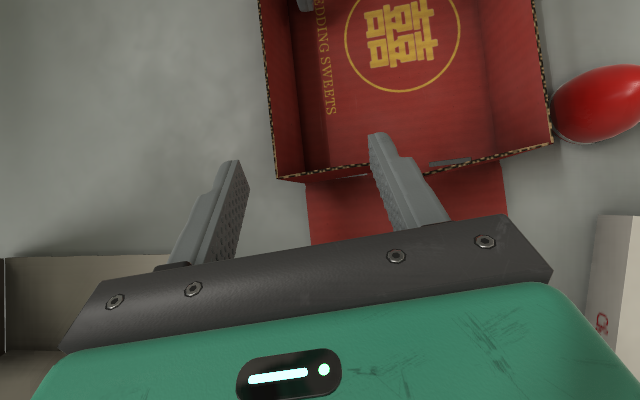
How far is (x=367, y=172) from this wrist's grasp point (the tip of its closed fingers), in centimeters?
6.8

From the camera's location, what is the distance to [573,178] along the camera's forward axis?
21.2 cm

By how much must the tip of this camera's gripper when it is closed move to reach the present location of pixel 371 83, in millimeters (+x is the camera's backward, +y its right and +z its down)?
(-69, 47, -69)

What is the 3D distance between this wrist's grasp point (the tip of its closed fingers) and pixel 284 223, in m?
0.09

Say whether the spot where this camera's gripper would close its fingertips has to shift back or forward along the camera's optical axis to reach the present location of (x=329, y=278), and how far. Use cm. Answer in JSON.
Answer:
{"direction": "back", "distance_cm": 9.3}

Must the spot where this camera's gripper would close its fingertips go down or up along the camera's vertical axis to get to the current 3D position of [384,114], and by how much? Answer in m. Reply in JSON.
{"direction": "up", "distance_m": 0.045}

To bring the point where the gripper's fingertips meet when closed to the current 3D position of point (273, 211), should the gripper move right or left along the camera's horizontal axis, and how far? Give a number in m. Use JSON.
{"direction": "left", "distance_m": 0.030}

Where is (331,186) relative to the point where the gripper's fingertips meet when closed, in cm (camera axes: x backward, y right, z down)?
(-7.2, 1.6, 0.9)

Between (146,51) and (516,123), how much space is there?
0.30 meters

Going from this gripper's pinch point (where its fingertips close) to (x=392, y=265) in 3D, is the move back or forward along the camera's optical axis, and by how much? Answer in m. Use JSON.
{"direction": "back", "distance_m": 0.093}

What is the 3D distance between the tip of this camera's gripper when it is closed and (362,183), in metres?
0.08

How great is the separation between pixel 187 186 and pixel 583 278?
0.997 ft

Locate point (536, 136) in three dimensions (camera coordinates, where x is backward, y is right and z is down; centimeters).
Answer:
(-17.7, 12.6, -3.7)

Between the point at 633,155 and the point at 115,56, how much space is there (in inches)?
16.17

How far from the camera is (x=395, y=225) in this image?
0.376ft

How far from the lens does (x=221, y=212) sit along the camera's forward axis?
0.12 meters

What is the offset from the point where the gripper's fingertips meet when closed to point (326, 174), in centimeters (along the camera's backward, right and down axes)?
(-3.3, 1.2, 0.3)

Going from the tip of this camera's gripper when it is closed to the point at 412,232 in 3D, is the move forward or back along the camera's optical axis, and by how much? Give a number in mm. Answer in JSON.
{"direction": "back", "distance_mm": 86}

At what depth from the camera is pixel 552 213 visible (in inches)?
8.40

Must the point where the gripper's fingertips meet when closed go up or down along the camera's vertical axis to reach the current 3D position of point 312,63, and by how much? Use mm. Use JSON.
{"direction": "up", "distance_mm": 88}
